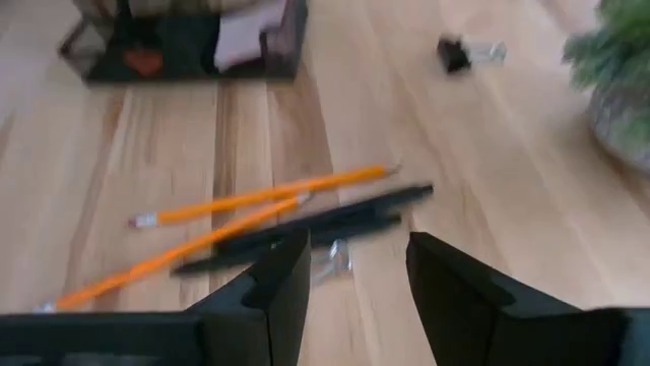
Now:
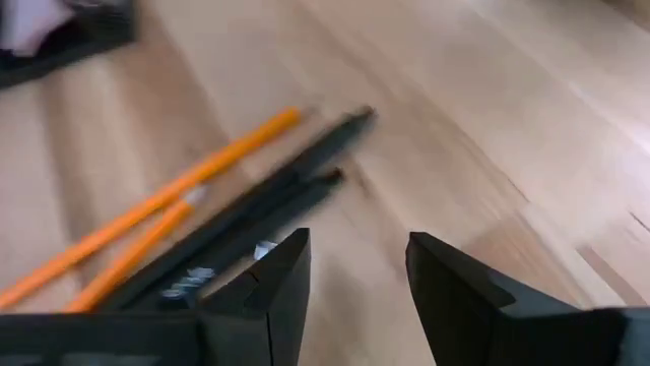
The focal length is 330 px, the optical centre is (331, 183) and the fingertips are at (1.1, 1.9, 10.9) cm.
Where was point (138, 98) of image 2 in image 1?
[282, 123]
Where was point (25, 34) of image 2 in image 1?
[223, 55]
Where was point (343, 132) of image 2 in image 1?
[410, 193]
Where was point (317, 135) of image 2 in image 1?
[392, 189]
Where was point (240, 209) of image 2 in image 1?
[329, 218]
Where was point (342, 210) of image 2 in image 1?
[392, 243]
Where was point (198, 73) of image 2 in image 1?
[326, 120]
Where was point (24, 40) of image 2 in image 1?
[221, 59]
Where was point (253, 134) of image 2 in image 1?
[350, 174]
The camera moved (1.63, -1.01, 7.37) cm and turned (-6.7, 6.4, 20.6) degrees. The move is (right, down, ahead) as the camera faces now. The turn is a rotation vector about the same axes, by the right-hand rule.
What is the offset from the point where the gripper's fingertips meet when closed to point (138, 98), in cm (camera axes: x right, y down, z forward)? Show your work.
Same point in image 1: (282, 123)
Lens distortion: small
With the camera's turn undone = (282, 123) rotated by (6.7, -6.4, -20.6) degrees = (216, 110)
Disparity in x = 216 - 138 = 78 px
Pixels from centre = 216 - 331 = -115 px
Depth = (focal length * move right - pixels from centre * move ahead) / disparity = (330 * 1.63 - (-115) * 7.37) / 78 = (537.9 - (-847.55)) / 78 = 1385.45 / 78 = 17.8 cm
Right of the camera = (x - centre x) * depth / focal length = (138 - 331) * 17.8 / 330 = -10.4 cm
Down from the camera = (y - centre y) * depth / focal length = (98 - 183) * 17.8 / 330 = -4.6 cm
From the fingertips = (right, down, depth) - fingertips = (-10.4, -4.6, 17.8) - (1.1, 1.9, 10.9) = (-11.5, -6.5, 6.9) cm
If I closed now, would that point be between the fingertips? no
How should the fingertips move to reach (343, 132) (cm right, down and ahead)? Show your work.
Same point in image 1: (410, 193)
Lens distortion: small, but the parallax is too slight for a reliable depth
Depth by eye ≈ 14.2 cm
Right of the camera = (x - centre x) * depth / focal length = (343 - 331) * 14.2 / 330 = 0.5 cm
Down from the camera = (y - centre y) * depth / focal length = (132 - 183) * 14.2 / 330 = -2.2 cm
From the fingertips = (right, down, depth) - fingertips = (0.5, -2.2, 14.2) - (1.1, 1.9, 10.9) = (-0.6, -4.1, 3.3) cm
If I closed now, would that point be between the fingertips? no
